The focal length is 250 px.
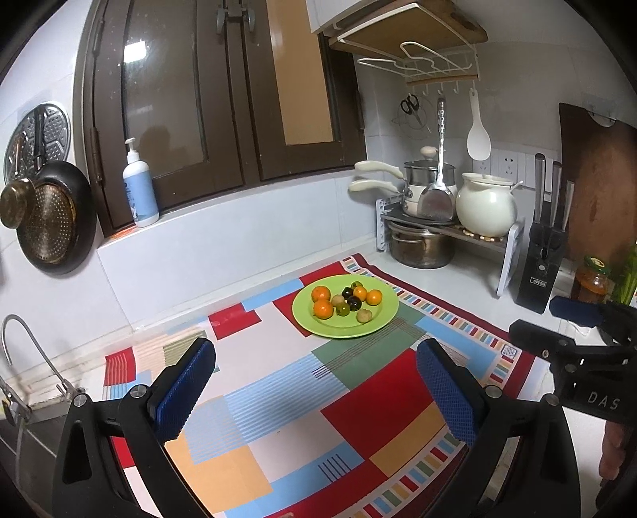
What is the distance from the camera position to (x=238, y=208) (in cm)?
49.8

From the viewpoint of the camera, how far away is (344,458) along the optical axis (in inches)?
9.19

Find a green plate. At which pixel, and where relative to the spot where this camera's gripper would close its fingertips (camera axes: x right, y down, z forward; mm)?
[382, 318], offset (125, 57, 315)

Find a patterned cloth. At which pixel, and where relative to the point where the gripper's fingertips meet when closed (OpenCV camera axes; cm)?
(358, 418), offset (5.7, 16.6, 15.5)

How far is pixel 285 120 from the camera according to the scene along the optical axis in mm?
552

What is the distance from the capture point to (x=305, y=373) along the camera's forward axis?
371 mm

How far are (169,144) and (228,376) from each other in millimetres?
503

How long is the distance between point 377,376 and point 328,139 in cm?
62.7

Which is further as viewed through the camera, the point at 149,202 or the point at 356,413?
the point at 149,202

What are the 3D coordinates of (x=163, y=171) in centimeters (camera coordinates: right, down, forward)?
(-34.2, -22.2, 44.2)

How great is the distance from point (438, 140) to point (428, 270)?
36.7cm

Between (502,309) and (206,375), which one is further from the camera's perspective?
(502,309)

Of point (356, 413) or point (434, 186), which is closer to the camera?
point (356, 413)

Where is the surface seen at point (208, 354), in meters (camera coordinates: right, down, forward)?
(-0.048, 0.038, 0.097)

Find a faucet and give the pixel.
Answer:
[44,356]

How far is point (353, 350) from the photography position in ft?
1.324

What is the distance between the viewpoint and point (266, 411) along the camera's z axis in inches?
12.22

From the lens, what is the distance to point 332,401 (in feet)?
1.038

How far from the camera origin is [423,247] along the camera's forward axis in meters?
0.590

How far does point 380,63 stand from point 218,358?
0.850 m
